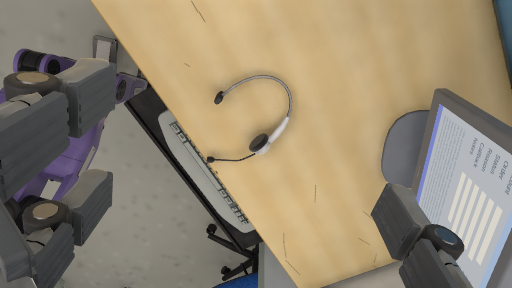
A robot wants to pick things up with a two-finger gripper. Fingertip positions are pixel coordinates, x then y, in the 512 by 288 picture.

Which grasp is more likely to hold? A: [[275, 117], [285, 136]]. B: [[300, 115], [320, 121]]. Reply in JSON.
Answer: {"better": "A", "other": "misses"}

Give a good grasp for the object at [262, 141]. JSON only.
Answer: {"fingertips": [[262, 128], [275, 148]]}

